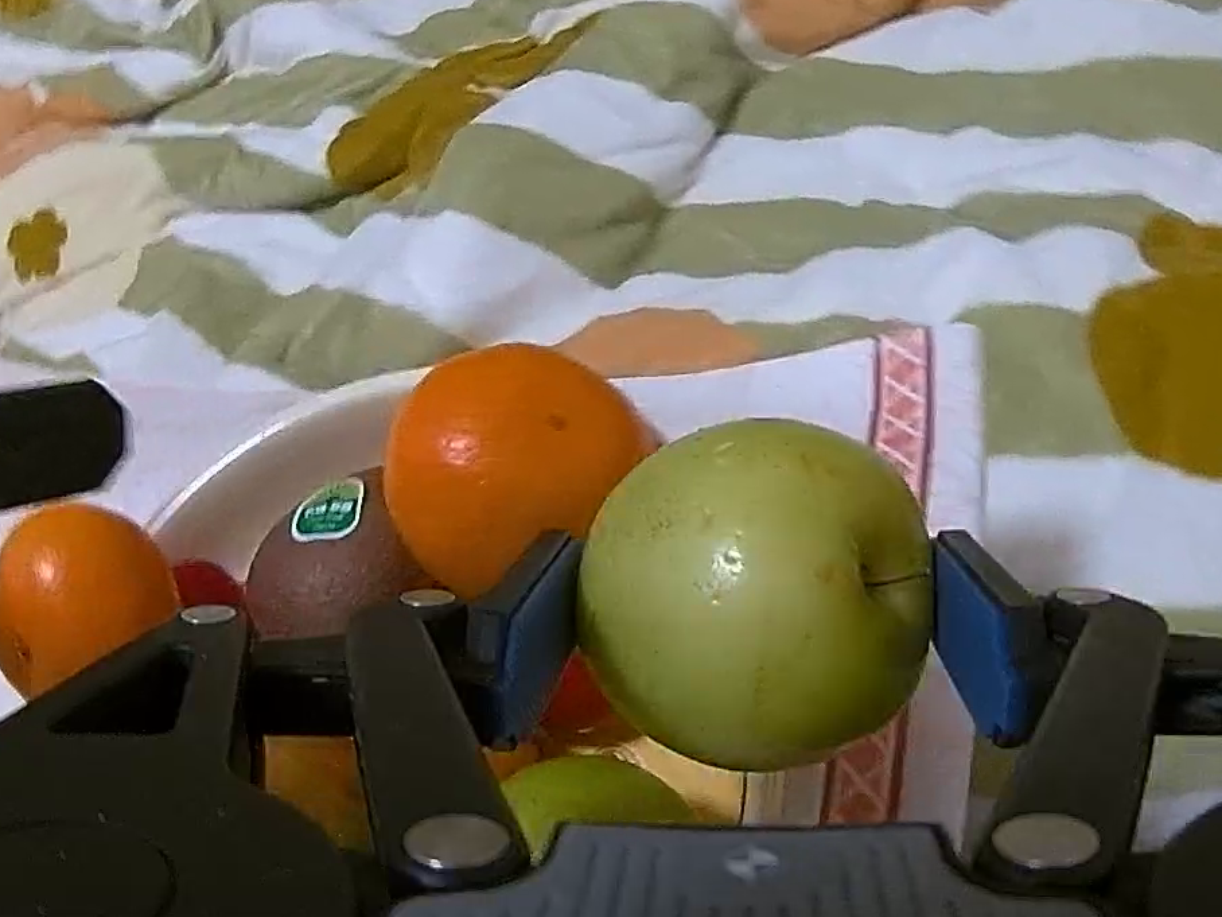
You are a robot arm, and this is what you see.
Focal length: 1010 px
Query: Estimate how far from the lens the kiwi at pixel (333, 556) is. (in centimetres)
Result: From where the picture was taken, the kiwi at pixel (333, 556) is about 21.2 cm away.
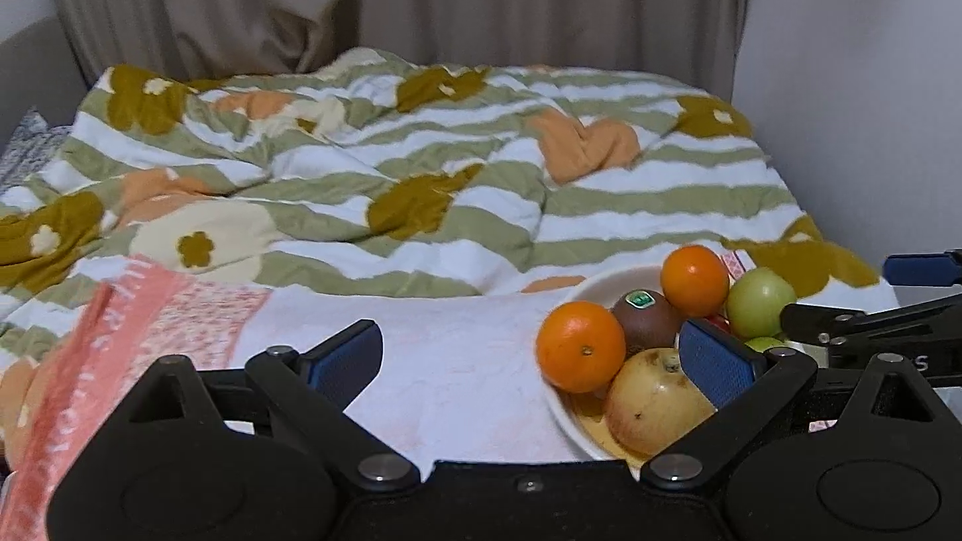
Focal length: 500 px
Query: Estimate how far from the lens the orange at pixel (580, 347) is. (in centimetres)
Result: From where the picture was taken, the orange at pixel (580, 347) is about 29.2 cm away.
